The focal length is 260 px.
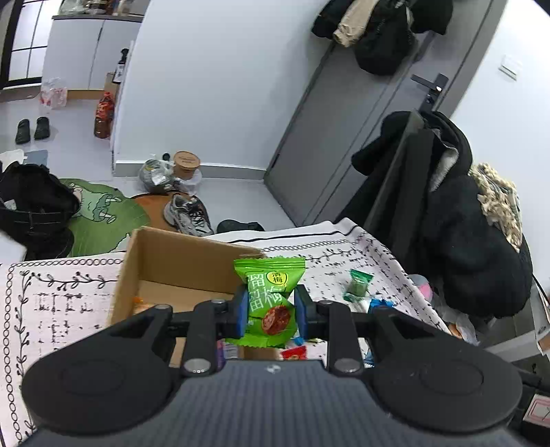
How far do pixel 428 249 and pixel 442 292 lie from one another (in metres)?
0.137

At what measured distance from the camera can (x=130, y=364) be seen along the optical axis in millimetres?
53

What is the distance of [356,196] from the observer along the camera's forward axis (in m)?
0.747

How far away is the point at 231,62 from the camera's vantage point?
101.1 cm

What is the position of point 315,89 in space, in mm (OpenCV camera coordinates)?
(238, -773, 1257)

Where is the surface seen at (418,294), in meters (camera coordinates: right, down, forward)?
(0.294, 0.131, 0.441)

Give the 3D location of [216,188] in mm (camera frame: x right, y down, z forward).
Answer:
(-307, -221, 1385)

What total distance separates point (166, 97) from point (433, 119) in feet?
3.536

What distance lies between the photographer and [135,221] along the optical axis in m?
0.943

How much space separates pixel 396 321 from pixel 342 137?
3.951 feet

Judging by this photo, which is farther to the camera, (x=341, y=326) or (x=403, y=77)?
(x=403, y=77)

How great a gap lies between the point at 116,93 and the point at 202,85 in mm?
581

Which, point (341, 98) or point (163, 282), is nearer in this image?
point (163, 282)

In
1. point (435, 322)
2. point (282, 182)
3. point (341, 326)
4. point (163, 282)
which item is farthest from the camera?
point (282, 182)

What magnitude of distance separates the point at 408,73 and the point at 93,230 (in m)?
1.430

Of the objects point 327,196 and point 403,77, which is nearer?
point 403,77

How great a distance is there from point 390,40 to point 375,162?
1.966 ft

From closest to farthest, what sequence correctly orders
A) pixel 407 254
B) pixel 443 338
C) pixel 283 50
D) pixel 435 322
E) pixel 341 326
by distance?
pixel 443 338
pixel 341 326
pixel 435 322
pixel 407 254
pixel 283 50

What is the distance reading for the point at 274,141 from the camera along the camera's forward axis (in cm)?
147.9

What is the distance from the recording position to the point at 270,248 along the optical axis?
44.5 centimetres

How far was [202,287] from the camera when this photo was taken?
32.9cm

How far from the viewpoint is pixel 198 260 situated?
0.295 metres

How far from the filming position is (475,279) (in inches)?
16.83
